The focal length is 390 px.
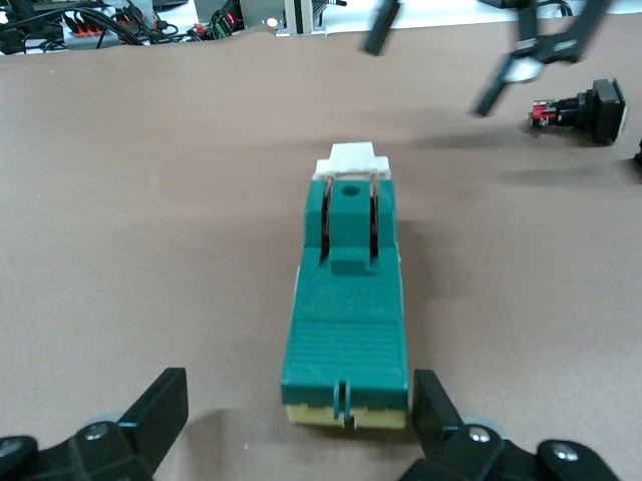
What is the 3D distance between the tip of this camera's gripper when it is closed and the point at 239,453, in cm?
3.4

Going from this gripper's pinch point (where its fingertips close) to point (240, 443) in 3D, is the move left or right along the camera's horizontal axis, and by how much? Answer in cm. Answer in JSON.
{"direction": "left", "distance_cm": 2.1}

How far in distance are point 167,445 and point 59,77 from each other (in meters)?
0.580

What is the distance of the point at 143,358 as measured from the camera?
0.174m

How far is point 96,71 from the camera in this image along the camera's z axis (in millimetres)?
539

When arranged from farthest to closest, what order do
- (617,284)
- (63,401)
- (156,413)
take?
1. (617,284)
2. (63,401)
3. (156,413)

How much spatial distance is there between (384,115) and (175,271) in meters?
0.242

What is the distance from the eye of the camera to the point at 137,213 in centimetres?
26.3

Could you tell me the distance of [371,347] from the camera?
13.6 centimetres

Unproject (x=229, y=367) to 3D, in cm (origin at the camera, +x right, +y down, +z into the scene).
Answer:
(-4.1, 5.3, 16.8)

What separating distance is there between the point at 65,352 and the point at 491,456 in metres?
0.182

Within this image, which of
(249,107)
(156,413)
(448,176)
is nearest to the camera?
(156,413)

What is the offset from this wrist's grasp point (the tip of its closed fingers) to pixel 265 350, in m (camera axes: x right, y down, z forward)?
(-0.016, -0.015, 0.009)

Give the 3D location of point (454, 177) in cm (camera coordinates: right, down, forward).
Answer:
(9.2, -4.7, 27.2)

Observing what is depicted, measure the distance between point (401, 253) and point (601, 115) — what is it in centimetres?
20.3

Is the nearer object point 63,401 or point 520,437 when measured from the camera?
point 520,437

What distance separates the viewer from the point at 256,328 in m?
0.183

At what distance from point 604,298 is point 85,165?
1.221 feet

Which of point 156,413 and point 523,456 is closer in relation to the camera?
point 523,456

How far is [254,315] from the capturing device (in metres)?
0.189

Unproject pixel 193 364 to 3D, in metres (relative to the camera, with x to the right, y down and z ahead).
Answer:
(-0.058, 0.053, 0.171)

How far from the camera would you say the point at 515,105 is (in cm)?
36.1

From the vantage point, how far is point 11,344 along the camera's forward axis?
185 mm

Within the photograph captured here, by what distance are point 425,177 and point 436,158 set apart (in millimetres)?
29

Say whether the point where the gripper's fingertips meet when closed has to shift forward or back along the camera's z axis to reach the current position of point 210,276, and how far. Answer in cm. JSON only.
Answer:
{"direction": "forward", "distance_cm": 4.8}

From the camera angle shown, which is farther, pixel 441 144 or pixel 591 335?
pixel 441 144

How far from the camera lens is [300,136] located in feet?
1.106
